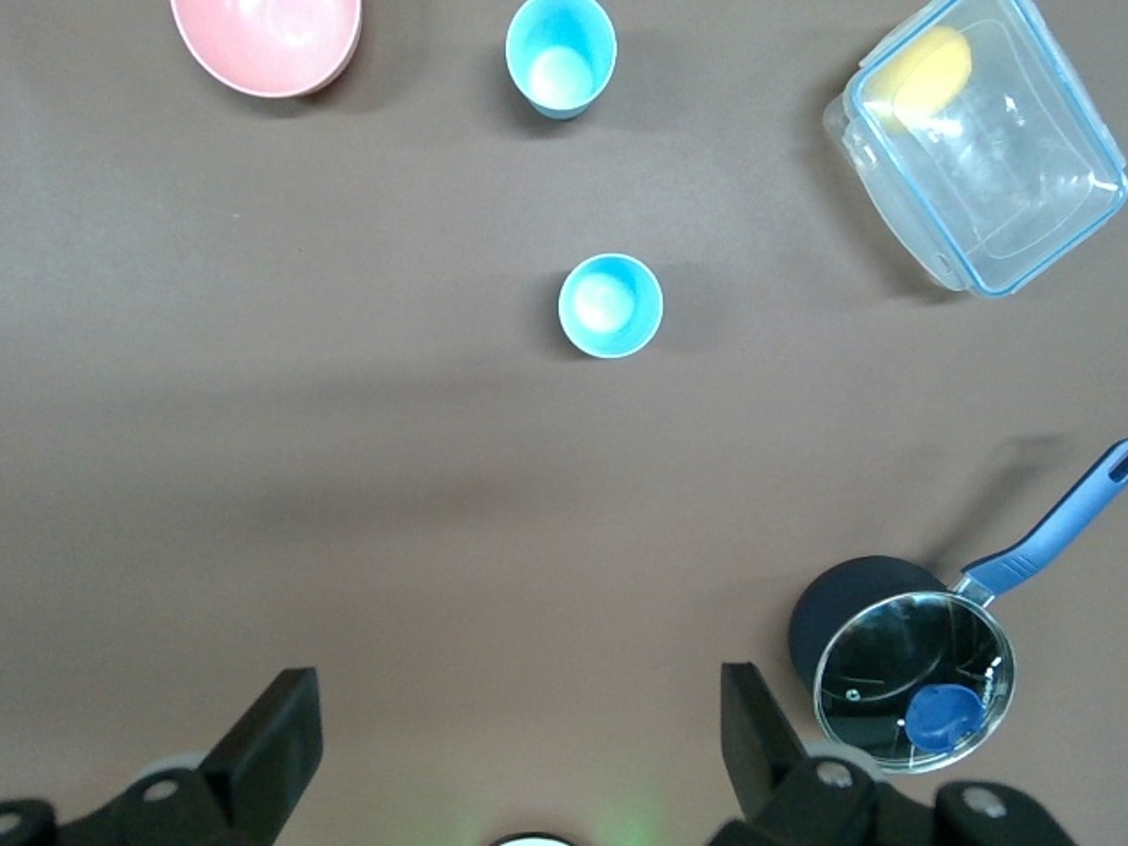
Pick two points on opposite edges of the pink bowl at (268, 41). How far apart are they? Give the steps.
Actual size: about 12.5 cm
Edge pixels: (189, 49), (355, 49)
Size in pixels = 355 - 189 = 166 px
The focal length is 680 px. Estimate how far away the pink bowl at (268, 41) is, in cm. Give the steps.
Distance = focal length * actual size / size in pixels = 680 * 12.5 / 166 = 51.2 cm
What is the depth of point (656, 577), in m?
0.635
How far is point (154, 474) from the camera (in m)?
0.613
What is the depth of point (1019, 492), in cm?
61.8
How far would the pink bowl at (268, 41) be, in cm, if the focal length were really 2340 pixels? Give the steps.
Distance = focal length * actual size / size in pixels = 2340 * 12.5 / 166 = 176.2 cm
